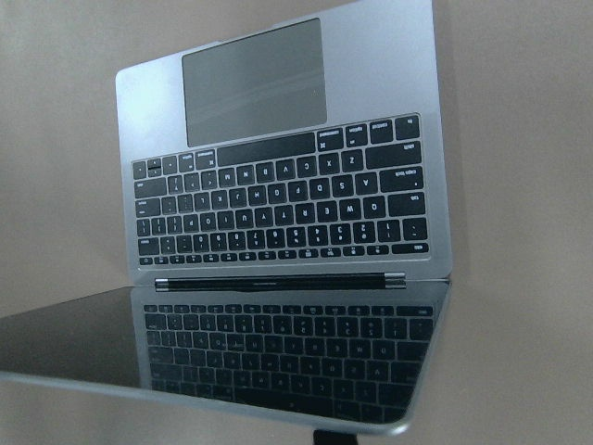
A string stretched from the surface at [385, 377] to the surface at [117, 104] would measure 38.6 centimeters.
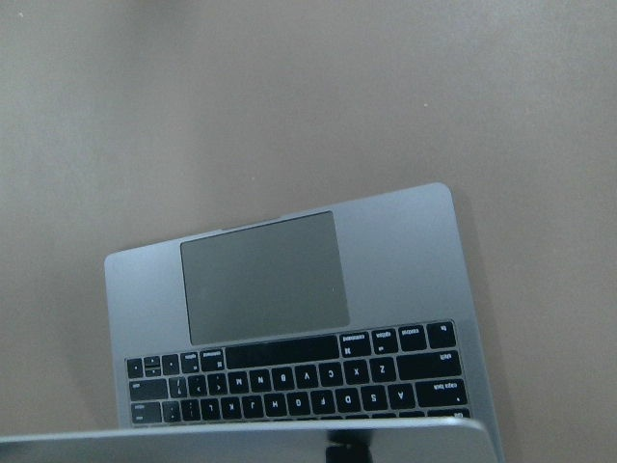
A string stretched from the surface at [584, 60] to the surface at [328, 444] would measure 28.3 centimeters.
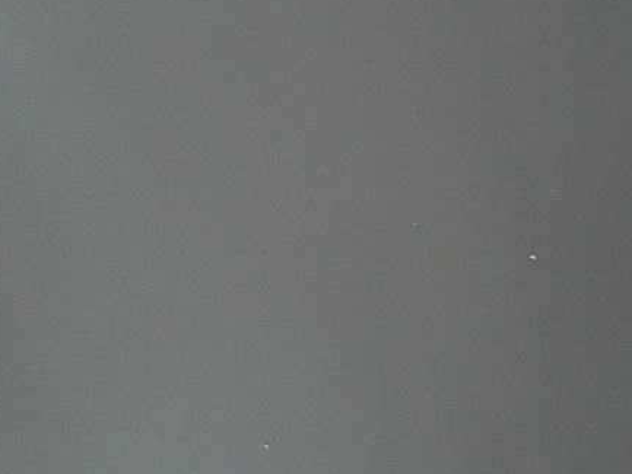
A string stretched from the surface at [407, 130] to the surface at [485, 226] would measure 6.8 centimeters.
